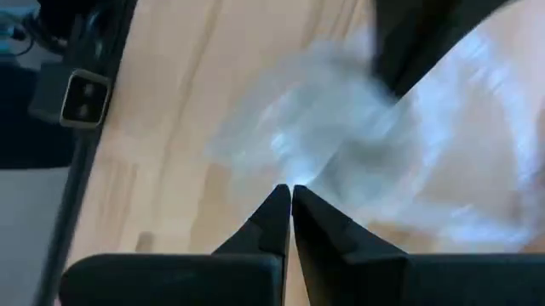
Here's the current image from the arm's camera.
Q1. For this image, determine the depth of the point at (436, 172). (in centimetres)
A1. Its depth is about 23.0 centimetres.

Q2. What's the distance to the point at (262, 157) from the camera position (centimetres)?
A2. 23.3 centimetres.

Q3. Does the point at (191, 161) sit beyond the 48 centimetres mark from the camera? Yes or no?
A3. No.

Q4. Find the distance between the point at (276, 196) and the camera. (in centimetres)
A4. Roughly 9.2 centimetres.

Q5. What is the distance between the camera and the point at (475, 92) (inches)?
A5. Close to 8.8 inches.

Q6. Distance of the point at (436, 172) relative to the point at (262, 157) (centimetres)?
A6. Best guess: 14.6 centimetres.

